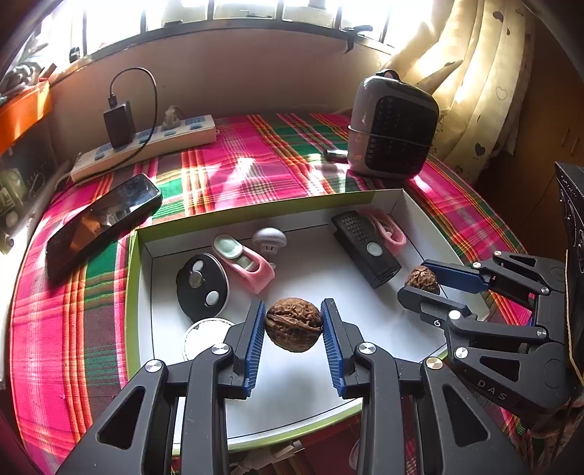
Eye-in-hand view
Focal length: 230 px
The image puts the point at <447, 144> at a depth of 0.544 metres.
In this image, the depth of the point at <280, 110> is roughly 0.429 metres.
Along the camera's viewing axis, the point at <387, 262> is 0.158 metres out.
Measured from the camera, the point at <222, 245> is 0.150 metres away.
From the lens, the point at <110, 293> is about 0.137 metres away.
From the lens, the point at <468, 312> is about 0.102 metres away.
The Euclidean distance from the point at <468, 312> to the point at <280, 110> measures 0.491 metres.
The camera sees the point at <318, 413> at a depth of 0.108 metres.
